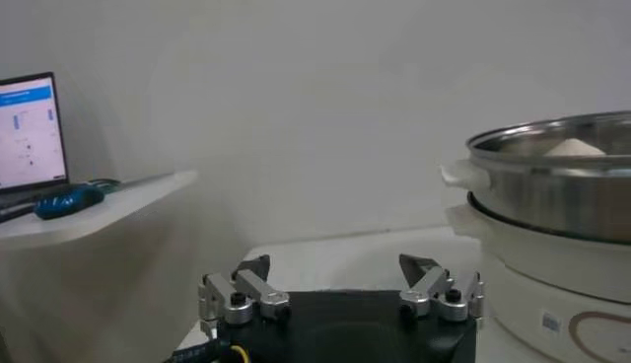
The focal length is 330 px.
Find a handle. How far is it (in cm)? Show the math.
Pixel: (465, 176)
Opposite edges: (442, 175), (489, 175)
Size in pixels = 489 − 442 = 47 px
Physical size ≈ 5.0 cm
Depth = focal length × physical size ÷ size in pixels = 330 × 5.0 ÷ 47 = 35.1 cm
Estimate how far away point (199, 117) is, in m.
0.732
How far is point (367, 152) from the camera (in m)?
0.706
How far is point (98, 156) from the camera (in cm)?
78.2
